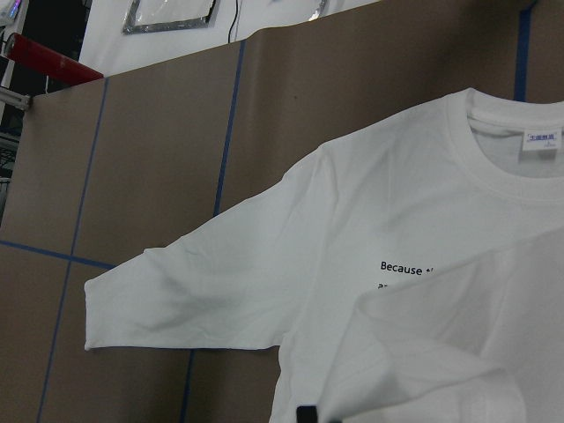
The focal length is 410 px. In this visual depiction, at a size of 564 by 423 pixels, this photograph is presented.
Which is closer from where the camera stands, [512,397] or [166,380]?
[512,397]

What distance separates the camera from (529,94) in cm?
39.9

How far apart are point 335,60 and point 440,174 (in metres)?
0.22

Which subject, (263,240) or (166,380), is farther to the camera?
(166,380)

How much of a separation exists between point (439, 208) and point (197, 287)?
0.36m

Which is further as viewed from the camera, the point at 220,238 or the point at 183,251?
the point at 183,251

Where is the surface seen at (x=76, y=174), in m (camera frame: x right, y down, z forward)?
(-0.455, -0.078, 0.896)

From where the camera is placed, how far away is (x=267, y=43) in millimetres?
623

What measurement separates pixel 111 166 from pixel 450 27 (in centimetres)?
65.4

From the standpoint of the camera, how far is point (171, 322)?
0.64 metres

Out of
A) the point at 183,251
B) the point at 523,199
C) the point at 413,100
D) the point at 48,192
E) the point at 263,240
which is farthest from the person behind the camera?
the point at 48,192

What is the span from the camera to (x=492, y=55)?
0.43 m

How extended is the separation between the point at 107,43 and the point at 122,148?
1.660ft

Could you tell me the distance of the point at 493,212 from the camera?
15.63 inches

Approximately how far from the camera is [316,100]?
548 mm

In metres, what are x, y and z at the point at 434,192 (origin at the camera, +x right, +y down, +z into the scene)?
(0.161, -0.019, 0.435)

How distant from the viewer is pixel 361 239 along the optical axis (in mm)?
473

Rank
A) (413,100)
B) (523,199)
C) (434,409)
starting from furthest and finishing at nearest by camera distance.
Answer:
1. (413,100)
2. (523,199)
3. (434,409)

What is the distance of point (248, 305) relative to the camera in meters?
0.55

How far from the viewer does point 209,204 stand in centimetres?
63.3

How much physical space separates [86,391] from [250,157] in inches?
20.64

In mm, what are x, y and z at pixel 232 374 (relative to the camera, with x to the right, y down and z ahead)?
(-68, 221, 548)

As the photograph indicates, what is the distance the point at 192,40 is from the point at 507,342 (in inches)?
33.28
